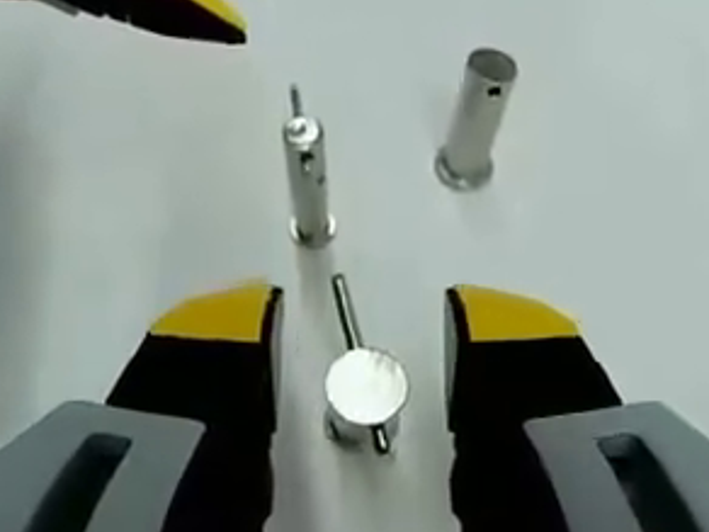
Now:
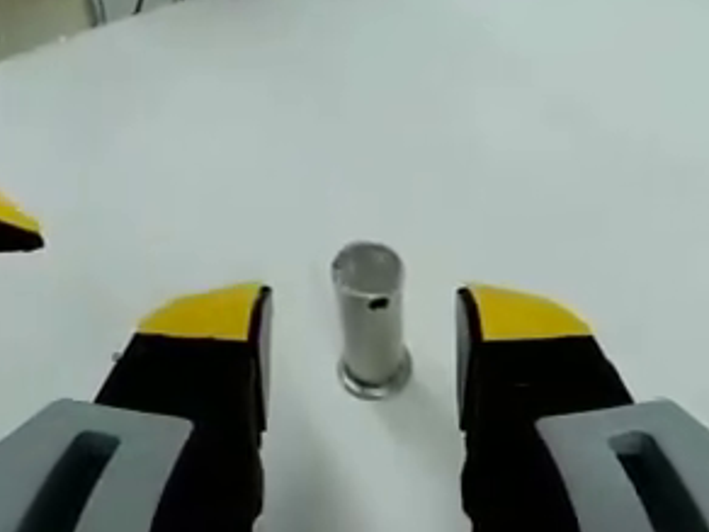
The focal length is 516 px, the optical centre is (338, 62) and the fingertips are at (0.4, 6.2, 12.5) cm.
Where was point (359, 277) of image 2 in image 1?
[484, 68]
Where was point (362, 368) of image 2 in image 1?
[458, 160]
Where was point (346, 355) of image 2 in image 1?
[447, 144]
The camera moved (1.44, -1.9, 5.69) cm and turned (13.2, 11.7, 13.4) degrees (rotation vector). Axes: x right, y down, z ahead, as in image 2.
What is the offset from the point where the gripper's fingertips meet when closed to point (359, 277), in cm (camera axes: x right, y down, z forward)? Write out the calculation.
Match in image 1: (484, 68)
Lens distortion: too large to triangulate
Depth ≈ 12.5 cm
Right of the camera ≈ 0.6 cm
Down from the camera ≈ 5.5 cm
Offset = (right, down, depth) - fingertips = (0.6, 5.5, 12.5) - (0.4, 6.2, 12.5) = (0.2, -0.7, 0.0) cm
Between the fingers? yes
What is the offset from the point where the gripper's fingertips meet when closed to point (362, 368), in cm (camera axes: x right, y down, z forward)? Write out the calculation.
Match in image 1: (458, 160)
Lens distortion: too large to triangulate
Depth ≈ 14.3 cm
Right of the camera ≈ 0.8 cm
Down from the camera ≈ 9.7 cm
Offset = (right, down, depth) - fingertips = (0.8, 9.7, 14.3) - (0.4, 6.2, 12.5) = (0.4, 3.5, 1.8) cm
Between the fingers? no
